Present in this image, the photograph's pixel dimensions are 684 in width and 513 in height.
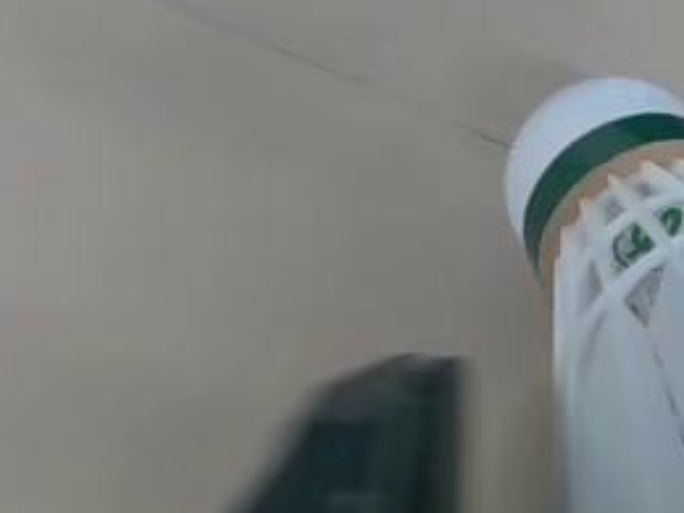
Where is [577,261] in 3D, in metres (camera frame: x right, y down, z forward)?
(0.025, 0.000, 0.108)

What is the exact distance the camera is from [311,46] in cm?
15.1

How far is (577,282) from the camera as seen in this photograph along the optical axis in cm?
10.7

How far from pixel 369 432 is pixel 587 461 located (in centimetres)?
2.4

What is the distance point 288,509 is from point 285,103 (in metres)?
0.08

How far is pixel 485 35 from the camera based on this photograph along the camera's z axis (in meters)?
0.15

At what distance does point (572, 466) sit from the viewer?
0.09m

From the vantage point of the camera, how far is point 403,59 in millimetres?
149

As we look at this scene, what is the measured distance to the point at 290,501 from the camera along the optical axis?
0.07m

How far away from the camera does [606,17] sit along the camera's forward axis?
151 mm

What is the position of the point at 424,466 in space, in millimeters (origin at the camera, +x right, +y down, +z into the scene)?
(6, 15, 73)

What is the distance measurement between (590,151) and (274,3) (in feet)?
0.20

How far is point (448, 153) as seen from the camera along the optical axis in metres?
0.14

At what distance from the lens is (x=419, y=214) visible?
0.13 meters

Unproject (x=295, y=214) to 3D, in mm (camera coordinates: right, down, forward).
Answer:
(-5, -5, 133)
